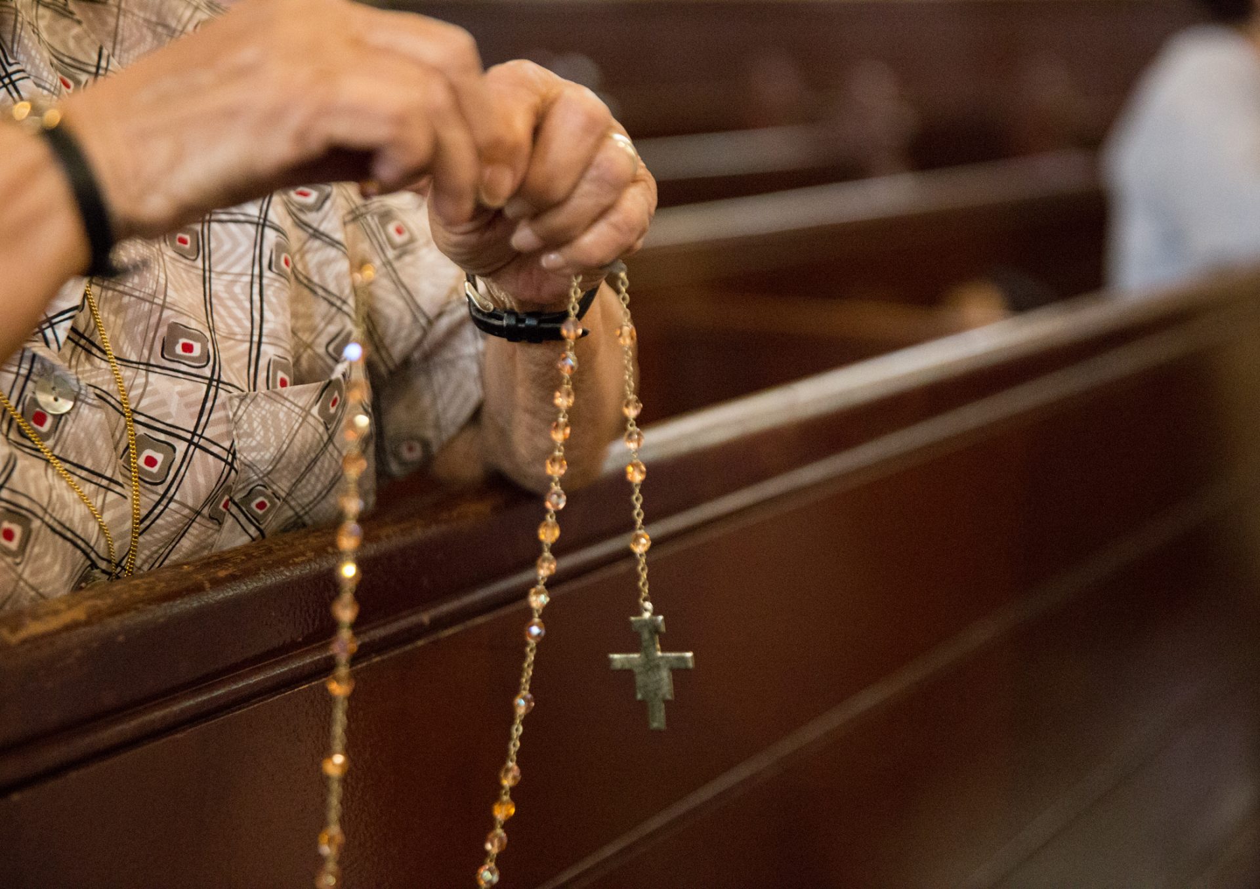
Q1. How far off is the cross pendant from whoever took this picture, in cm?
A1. The camera sees the cross pendant at a depth of 65.0 centimetres.

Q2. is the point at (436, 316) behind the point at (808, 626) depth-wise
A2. Nope

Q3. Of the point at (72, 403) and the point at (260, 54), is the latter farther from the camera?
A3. Nope

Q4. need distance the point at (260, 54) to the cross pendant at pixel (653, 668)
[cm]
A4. Going straight from the point at (260, 54) to the cross pendant at pixel (653, 668) covers 26.5 centimetres.

